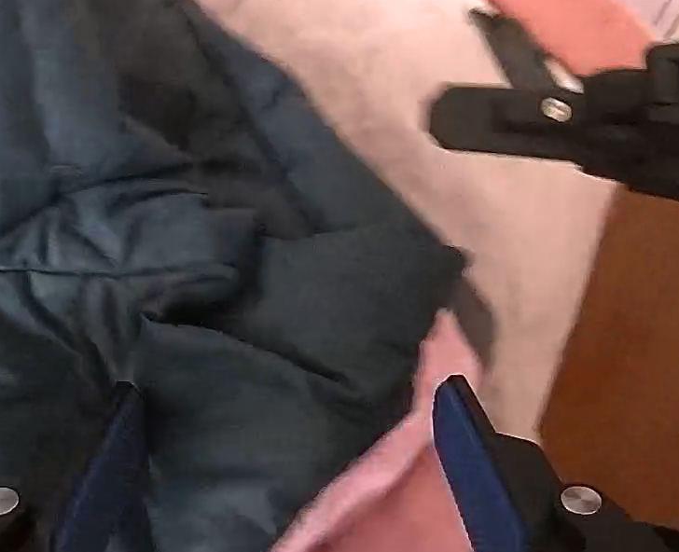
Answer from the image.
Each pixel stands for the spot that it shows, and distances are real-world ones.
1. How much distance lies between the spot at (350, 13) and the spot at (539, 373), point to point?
around 33.5 cm
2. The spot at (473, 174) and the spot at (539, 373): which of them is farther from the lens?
the spot at (473, 174)
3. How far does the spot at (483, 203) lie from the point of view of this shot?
around 38.3 cm
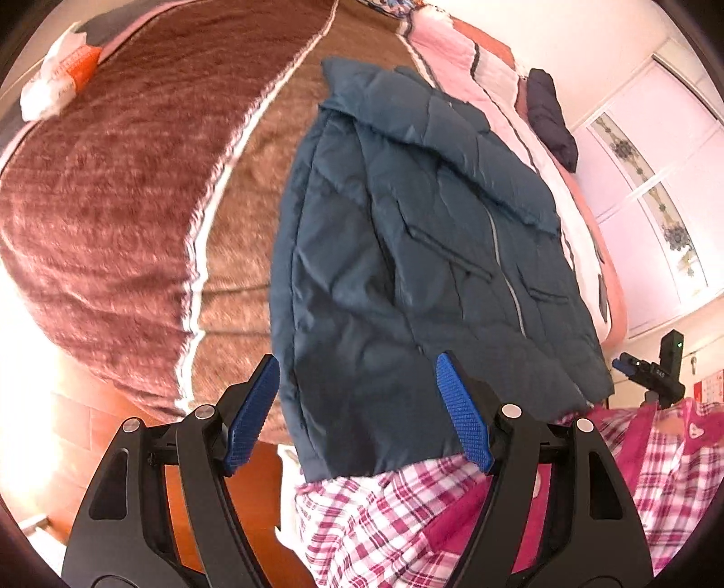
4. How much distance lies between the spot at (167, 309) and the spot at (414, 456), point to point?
around 24.0 cm
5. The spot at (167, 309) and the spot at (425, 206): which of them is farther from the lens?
the spot at (425, 206)
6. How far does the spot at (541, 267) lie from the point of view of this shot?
around 36.7 cm
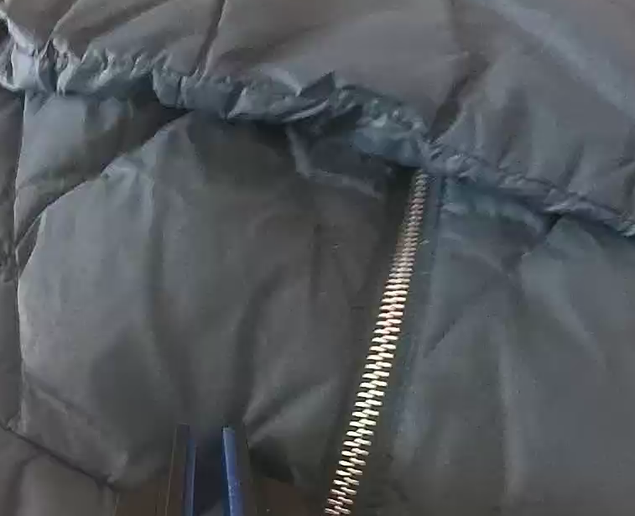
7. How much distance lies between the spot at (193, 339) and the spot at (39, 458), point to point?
around 5.1 cm
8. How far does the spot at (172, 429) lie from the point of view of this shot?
around 11.5 cm
